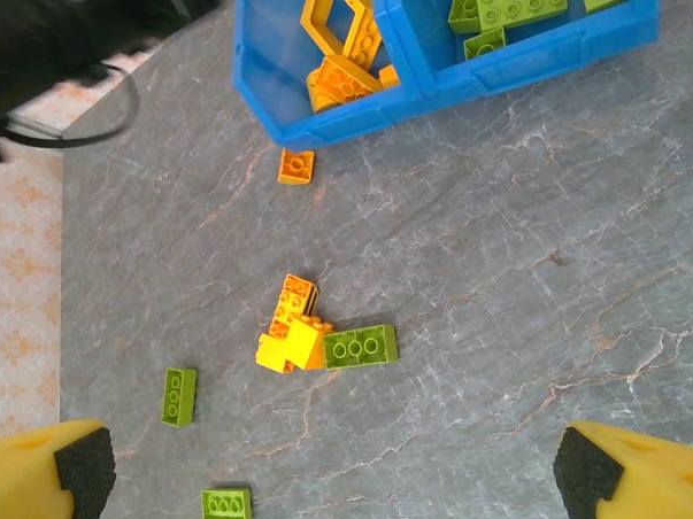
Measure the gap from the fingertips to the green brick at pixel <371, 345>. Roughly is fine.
about 298 millimeters
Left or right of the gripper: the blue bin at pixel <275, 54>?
left
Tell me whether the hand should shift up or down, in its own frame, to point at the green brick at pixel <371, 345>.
down
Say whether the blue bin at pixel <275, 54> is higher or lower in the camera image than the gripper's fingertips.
higher
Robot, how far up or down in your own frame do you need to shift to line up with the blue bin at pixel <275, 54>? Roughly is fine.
up 72 millimeters
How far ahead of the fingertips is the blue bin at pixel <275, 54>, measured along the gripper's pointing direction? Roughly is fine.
about 409 millimeters
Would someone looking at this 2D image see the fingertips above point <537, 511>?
yes
